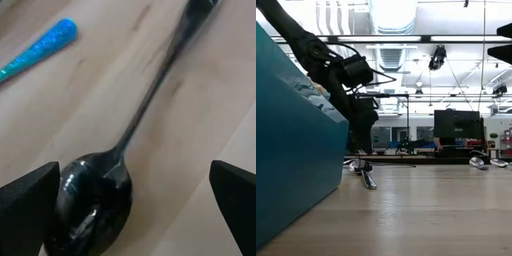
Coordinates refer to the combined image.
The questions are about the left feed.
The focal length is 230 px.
Measured at the fingertips, my distance to the dark spoon seen at (97,199) is 1.1 inches.
